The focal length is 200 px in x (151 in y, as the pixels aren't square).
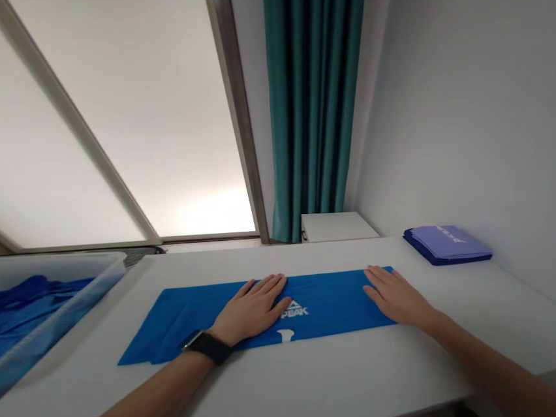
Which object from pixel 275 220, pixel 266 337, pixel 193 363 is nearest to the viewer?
pixel 193 363

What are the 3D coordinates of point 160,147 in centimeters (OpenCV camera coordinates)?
(-93.0, -66.5, 208.4)

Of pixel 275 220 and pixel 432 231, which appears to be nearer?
pixel 432 231

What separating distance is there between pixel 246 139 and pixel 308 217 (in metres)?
0.753

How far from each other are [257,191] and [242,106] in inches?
25.55

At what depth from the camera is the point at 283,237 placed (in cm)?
164.5

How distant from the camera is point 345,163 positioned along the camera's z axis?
122.1cm

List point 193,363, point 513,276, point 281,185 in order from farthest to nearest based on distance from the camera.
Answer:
point 281,185 → point 513,276 → point 193,363

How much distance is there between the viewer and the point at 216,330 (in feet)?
1.038

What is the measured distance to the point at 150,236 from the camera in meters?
2.053

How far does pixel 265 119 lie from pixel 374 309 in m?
1.238

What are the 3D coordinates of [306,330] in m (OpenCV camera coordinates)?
(0.045, 0.275, 0.328)

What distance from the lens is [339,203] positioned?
1.404m

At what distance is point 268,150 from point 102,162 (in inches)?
39.13

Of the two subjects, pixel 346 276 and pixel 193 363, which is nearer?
pixel 193 363

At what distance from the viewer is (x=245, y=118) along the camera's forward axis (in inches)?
49.14

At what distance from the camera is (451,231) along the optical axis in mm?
515

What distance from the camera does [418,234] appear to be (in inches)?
21.17

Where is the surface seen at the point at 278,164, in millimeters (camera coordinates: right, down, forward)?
(12, -343, 1294)

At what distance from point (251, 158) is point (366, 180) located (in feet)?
2.508

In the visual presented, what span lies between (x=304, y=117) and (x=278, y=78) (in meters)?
0.221

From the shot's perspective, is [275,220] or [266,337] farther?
[275,220]

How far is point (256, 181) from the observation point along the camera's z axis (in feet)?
4.908
